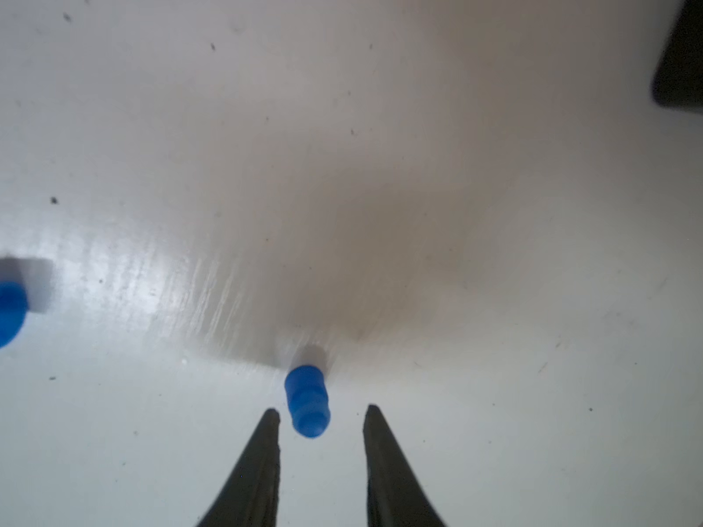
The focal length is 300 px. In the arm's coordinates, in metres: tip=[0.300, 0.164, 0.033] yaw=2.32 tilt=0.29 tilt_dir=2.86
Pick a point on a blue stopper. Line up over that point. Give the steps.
Blue stopper: at (307, 396)
Where the gripper would land: (309, 398)
Offset right in the picture ≈ -0.001 m
Offset up in the picture ≈ -0.001 m
Picture right, in the arm's axes = (cos(yaw), sin(yaw)) = (cos(2.32), sin(2.32)) = (-0.681, 0.732)
Picture up, in the arm's axes = (-sin(yaw), cos(yaw)) = (-0.732, -0.681)
Move = offset right * picture right + offset up * picture up = -0.001 * (-0.681, 0.732) + (-0.001) * (-0.732, -0.681) = (0.001, 0.000) m
New position = tip + move = (0.300, 0.164) + (0.001, 0.000) = (0.301, 0.164) m
Distance to move = sqrt(0.001^2 + 0.000^2) = 0.001 m
Already lined up (within 0.02 m)? 0.001 < 0.02, so yes
